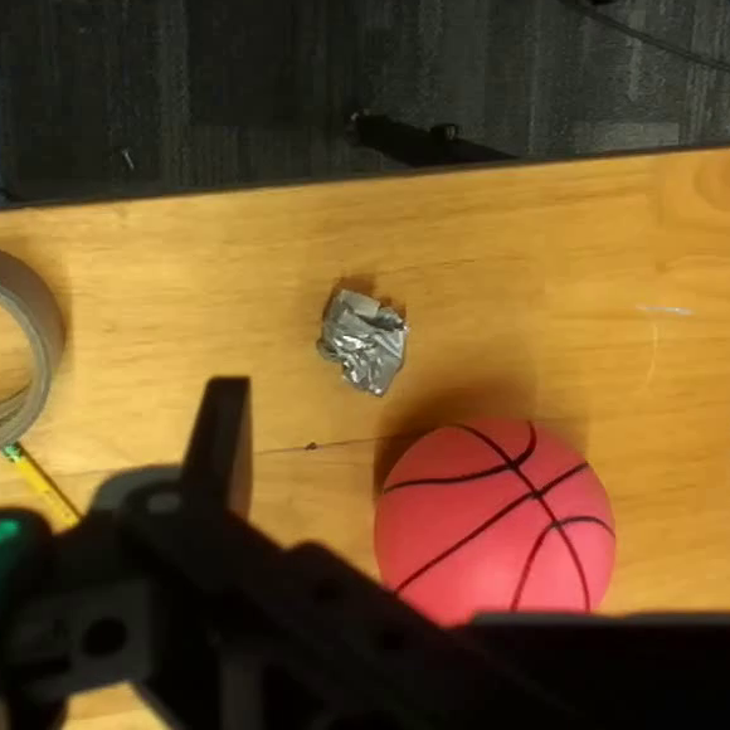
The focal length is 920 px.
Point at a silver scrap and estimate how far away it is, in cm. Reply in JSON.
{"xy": [365, 329], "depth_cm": 46.7}
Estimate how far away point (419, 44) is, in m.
1.384
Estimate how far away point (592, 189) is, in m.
0.479
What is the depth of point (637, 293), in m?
0.498
